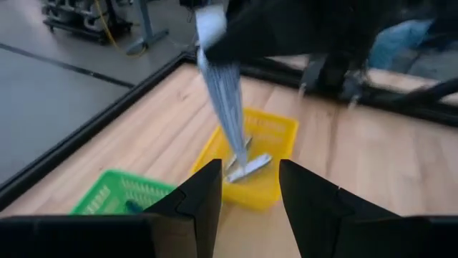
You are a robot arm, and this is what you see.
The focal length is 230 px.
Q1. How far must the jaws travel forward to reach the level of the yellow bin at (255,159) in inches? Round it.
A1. 9 in

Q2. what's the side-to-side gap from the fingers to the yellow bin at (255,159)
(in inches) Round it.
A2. Right by 1 in

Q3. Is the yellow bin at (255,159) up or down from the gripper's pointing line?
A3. Down

